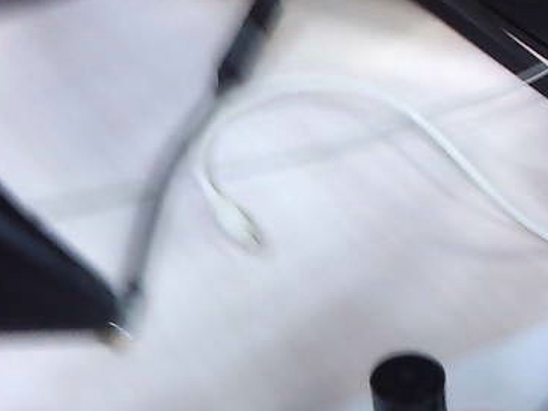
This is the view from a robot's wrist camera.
point (252,252) / point (187,63) distance (cm) = 15.3
point (252,252) z-depth (cm) = 34.5
point (211,3) compared to point (505,170), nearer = point (505,170)
farther from camera (point (187,63) vs point (44,292)) = point (187,63)
point (435,24) to point (191,369) straight line (cm) = 30.4
point (435,24) depth (from camera) (cm) = 47.9
straight-line distance point (211,3) to point (505,170) (cm) = 23.1
point (191,369) camera range (cm) = 30.3
